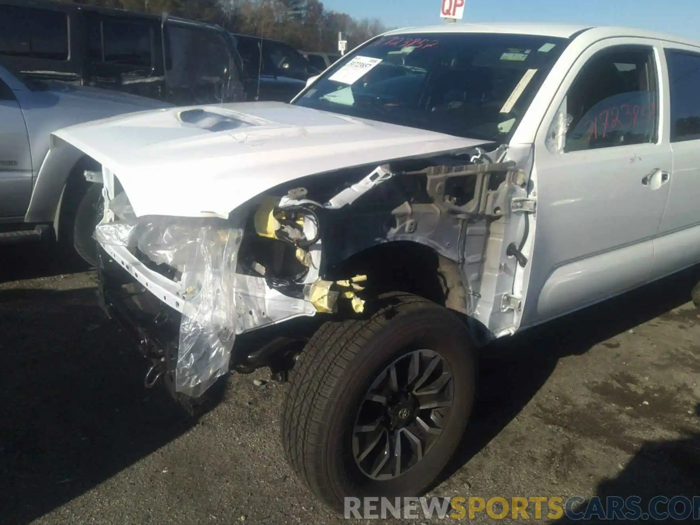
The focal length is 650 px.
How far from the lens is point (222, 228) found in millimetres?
2226

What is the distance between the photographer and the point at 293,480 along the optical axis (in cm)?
285

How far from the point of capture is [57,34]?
20.5ft

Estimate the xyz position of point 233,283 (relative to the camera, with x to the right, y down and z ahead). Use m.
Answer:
(-0.40, 0.07, 2.22)

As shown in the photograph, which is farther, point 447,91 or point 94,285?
point 94,285

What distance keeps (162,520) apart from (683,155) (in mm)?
3279

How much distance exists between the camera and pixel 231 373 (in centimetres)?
366

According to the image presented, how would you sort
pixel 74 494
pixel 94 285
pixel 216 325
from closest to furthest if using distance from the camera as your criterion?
pixel 216 325 < pixel 74 494 < pixel 94 285

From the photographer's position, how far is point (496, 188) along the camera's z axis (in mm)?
2736

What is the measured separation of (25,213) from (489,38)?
3.27 metres

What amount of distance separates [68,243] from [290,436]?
2877 mm

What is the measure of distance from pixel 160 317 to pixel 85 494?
2.54 ft

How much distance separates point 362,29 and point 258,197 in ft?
94.3

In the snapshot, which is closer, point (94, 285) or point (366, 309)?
point (366, 309)

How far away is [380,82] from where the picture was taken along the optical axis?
3695mm

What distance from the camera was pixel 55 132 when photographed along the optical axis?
3.16 metres

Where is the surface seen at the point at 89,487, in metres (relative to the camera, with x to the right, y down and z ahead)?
(-1.07, 0.92, 2.68)

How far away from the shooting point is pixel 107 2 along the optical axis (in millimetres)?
22442

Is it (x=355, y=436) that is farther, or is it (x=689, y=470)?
(x=689, y=470)

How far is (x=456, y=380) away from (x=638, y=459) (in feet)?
3.90

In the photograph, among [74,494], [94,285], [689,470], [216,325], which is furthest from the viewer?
[94,285]

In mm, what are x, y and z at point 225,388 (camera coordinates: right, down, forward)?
(-674, 682, 3529)

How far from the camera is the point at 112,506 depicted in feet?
8.48
